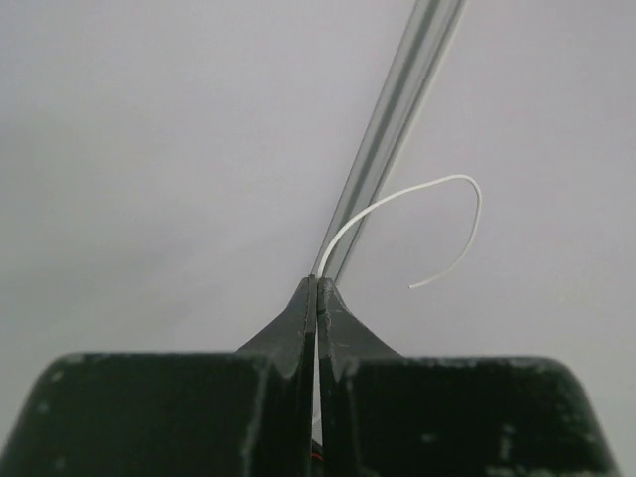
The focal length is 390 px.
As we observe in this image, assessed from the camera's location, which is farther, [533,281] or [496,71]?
[533,281]

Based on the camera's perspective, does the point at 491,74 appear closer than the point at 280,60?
No

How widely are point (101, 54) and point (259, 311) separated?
32.4 centimetres

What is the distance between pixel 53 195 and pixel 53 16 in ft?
0.27

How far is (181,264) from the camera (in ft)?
0.98

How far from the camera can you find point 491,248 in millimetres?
390

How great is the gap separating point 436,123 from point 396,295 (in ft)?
0.68

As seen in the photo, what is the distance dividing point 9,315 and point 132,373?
240 mm

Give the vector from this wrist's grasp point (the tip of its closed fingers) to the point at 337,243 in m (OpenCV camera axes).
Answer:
(0.021, -0.015, 0.324)

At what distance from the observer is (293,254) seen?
0.44 metres

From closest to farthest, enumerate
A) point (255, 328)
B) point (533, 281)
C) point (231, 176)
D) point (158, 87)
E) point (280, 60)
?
1. point (158, 87)
2. point (280, 60)
3. point (231, 176)
4. point (533, 281)
5. point (255, 328)

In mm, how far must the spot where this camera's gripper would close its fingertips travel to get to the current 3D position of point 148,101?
141

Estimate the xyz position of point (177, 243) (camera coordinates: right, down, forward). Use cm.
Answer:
(-10.6, 0.2, 28.4)

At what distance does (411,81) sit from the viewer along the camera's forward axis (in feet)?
1.17

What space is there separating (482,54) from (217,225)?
0.881 ft

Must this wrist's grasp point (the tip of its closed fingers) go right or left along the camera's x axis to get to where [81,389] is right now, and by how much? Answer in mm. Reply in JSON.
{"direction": "left", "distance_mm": 19}

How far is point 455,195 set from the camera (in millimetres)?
391

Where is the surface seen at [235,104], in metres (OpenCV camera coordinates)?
(-0.056, -0.089, 0.251)

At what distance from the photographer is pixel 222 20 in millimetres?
214

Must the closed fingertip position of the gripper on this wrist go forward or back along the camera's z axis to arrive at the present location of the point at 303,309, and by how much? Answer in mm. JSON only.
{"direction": "back", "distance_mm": 39}

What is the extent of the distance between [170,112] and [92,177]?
0.06m

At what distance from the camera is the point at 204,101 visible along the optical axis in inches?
9.12

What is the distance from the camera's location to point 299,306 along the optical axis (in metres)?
0.11

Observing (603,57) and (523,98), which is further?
(523,98)

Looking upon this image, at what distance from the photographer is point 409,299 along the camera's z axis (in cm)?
46.7

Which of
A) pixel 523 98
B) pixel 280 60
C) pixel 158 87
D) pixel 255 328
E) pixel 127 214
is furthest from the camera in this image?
pixel 255 328

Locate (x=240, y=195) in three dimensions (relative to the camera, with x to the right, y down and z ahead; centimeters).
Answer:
(-6.4, -3.7, 30.8)
